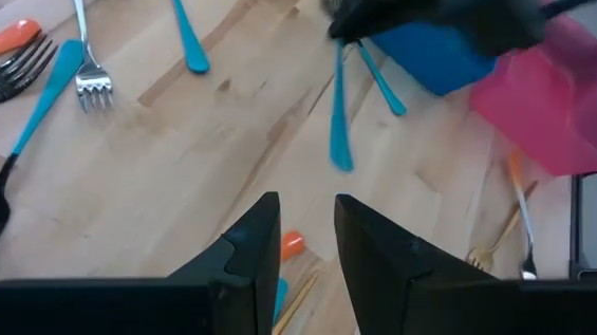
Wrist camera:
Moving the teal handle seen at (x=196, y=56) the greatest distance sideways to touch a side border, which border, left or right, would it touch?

right

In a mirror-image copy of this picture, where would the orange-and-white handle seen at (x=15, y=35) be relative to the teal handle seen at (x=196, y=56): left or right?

right

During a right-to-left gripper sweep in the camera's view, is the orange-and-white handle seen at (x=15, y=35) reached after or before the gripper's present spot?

after

